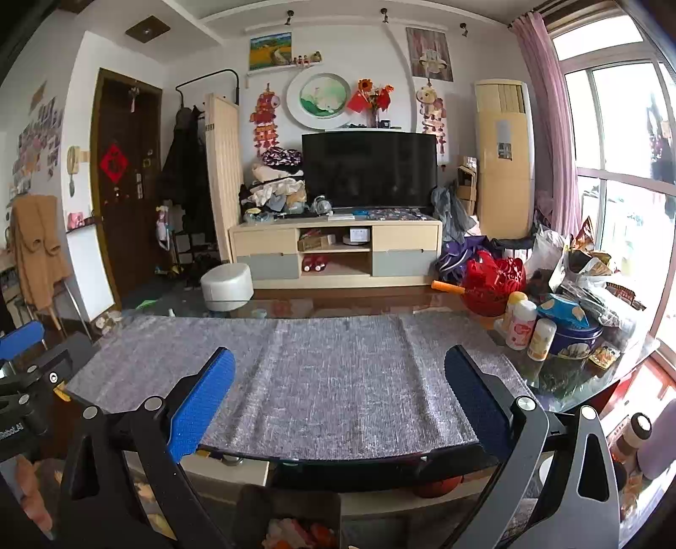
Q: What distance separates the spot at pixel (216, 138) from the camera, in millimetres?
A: 1459 mm
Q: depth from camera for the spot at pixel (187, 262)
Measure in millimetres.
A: 2200 mm
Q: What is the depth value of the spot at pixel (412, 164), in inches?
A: 75.2 in
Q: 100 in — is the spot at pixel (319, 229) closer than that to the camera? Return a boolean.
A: True
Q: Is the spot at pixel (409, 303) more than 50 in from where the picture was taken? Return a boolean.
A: True
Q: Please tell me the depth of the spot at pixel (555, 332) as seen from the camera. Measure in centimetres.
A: 39.1 cm
